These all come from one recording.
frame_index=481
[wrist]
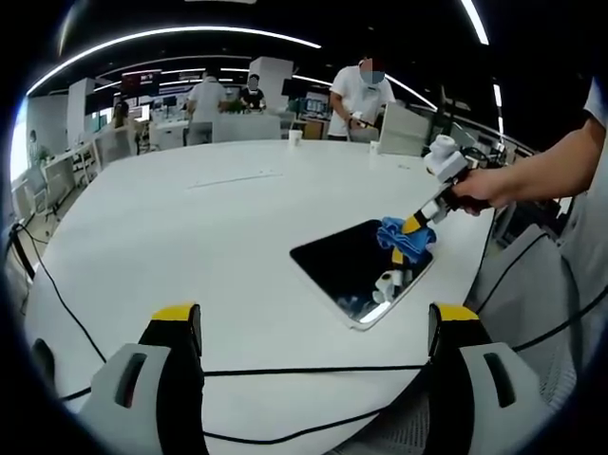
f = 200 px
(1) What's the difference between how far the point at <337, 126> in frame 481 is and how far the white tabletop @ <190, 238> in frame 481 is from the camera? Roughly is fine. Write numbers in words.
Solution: one hundred thirty-nine centimetres
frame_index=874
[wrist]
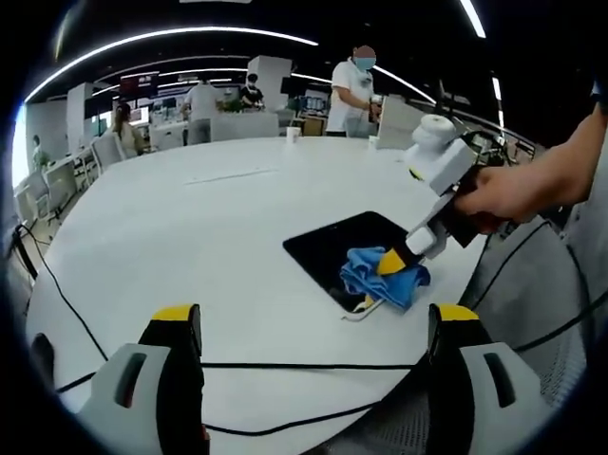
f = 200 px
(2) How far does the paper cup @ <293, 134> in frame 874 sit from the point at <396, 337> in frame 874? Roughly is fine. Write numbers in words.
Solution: one hundred seven centimetres
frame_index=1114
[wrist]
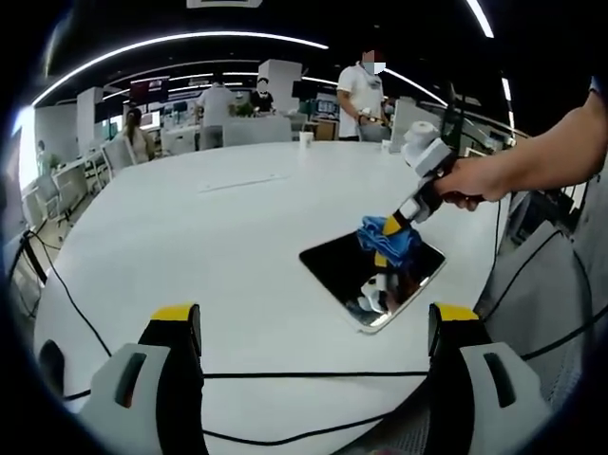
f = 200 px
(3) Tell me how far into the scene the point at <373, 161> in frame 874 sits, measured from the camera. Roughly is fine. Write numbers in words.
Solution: ninety centimetres
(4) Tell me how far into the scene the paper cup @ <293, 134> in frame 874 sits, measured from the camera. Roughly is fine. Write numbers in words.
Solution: one hundred two centimetres
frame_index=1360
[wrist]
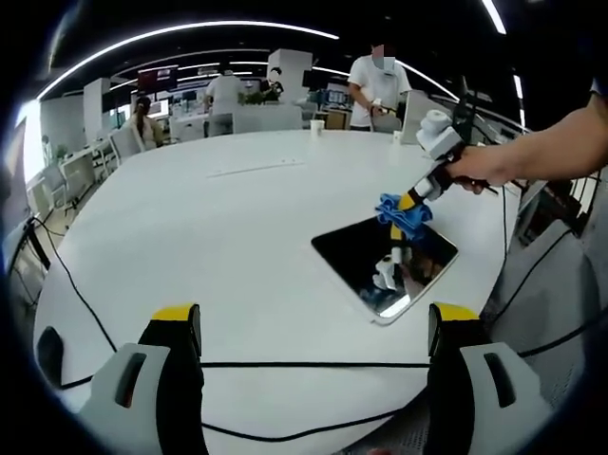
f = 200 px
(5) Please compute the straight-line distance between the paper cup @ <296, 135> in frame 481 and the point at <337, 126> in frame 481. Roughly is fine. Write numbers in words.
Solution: eighty-seven centimetres
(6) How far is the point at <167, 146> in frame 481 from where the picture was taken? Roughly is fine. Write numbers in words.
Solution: two hundred twenty-eight centimetres
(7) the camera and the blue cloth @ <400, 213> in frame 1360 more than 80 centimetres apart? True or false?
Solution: false
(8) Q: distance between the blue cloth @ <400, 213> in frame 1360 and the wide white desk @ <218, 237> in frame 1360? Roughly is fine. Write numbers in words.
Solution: thirty-two centimetres
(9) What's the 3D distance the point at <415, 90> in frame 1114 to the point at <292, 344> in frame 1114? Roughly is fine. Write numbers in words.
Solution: six hundred nineteen centimetres
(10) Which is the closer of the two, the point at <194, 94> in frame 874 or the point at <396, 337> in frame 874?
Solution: the point at <396, 337> in frame 874
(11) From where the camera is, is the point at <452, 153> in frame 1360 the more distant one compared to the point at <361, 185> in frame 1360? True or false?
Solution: false
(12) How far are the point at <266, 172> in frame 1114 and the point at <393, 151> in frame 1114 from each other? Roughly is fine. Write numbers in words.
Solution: ninety-nine centimetres
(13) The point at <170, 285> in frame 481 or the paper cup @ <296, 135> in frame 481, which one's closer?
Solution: the point at <170, 285> in frame 481
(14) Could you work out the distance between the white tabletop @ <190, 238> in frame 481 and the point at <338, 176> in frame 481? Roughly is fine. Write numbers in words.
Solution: fifty-three centimetres
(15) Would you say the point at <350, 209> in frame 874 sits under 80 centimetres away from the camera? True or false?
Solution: true
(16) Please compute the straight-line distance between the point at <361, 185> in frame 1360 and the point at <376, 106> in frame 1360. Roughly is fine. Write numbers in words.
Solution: one hundred forty centimetres
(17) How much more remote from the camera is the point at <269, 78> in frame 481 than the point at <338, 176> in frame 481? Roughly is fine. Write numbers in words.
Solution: three hundred eighteen centimetres
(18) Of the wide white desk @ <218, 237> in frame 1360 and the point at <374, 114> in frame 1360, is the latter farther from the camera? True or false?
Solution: true
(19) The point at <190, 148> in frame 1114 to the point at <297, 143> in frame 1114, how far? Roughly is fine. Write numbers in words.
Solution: two hundred twenty-six centimetres
